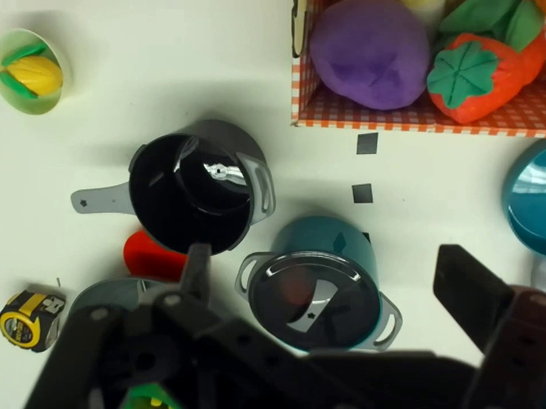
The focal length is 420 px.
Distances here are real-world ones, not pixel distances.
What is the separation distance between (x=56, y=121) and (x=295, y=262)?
304 mm

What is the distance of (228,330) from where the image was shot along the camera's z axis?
0.095m

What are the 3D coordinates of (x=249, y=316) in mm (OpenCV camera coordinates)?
(-28, 134, 496)

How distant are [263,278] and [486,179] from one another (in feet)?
0.709

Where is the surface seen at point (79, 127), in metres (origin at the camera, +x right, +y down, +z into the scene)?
(-0.209, -0.083, 0.437)

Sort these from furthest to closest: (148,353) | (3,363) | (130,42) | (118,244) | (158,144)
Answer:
(3,363) > (118,244) > (130,42) > (158,144) > (148,353)

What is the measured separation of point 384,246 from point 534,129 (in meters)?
0.188

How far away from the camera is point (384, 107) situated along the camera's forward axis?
287mm

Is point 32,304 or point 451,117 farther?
point 32,304

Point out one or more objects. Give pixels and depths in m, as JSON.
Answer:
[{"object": "teal-blue two-handled pot", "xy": [315, 234], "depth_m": 0.378}, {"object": "uncovered black saucepan", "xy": [184, 193], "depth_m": 0.427}, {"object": "round dark lid", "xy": [286, 304], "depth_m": 0.373}]

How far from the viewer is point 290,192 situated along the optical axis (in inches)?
16.68

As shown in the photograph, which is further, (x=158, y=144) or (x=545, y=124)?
(x=158, y=144)

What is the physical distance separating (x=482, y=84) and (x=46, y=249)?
0.504 meters

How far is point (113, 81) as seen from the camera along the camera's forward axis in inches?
16.10

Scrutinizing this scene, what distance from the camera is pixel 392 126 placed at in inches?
11.23

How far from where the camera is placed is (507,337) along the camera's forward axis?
0.097 metres

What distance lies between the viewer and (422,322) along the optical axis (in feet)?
1.502

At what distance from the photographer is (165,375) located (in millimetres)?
114
